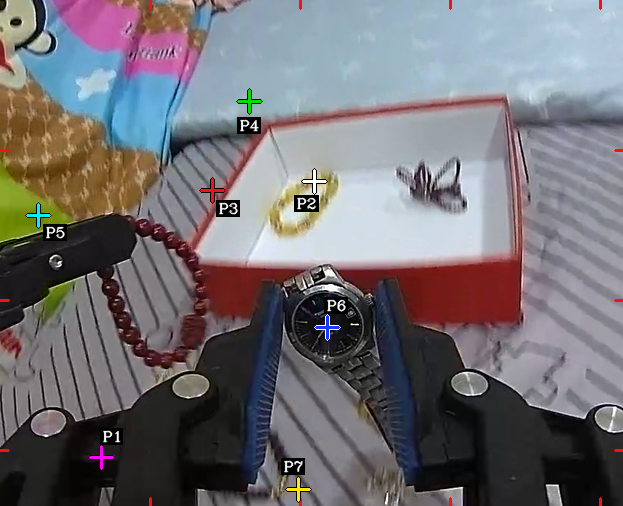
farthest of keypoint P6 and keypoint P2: keypoint P2
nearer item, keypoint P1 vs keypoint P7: keypoint P1
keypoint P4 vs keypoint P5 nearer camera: keypoint P5
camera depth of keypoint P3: 20 in
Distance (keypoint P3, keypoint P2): 5 in
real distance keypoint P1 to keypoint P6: 3 in
